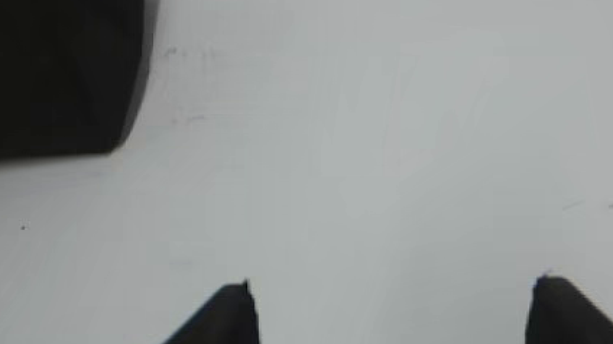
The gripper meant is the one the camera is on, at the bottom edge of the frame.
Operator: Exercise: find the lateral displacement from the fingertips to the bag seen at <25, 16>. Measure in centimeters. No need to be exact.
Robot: Left 18 cm
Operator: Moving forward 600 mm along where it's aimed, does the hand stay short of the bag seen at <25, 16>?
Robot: Nope
